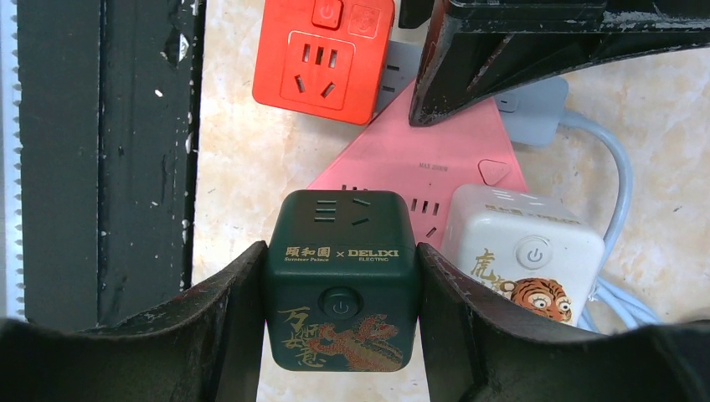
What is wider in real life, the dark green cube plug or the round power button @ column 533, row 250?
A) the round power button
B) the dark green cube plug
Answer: B
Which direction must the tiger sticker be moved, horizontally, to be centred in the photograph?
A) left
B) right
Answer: A
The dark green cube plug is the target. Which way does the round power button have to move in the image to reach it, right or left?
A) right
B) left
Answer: B
